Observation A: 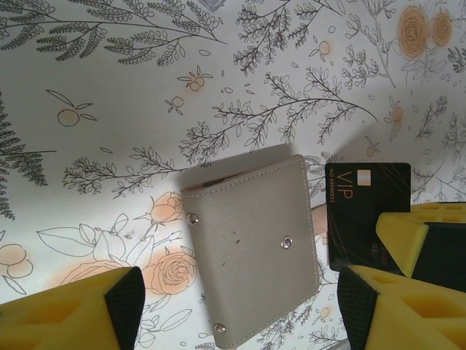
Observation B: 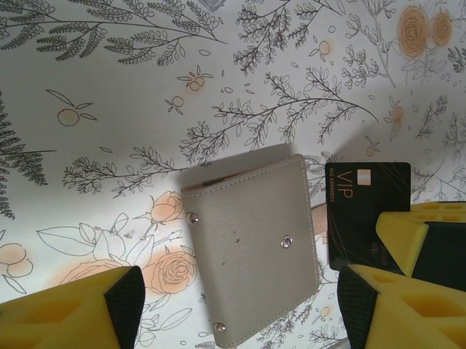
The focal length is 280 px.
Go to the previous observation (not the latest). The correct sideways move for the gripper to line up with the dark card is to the right.
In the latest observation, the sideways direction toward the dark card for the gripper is right.
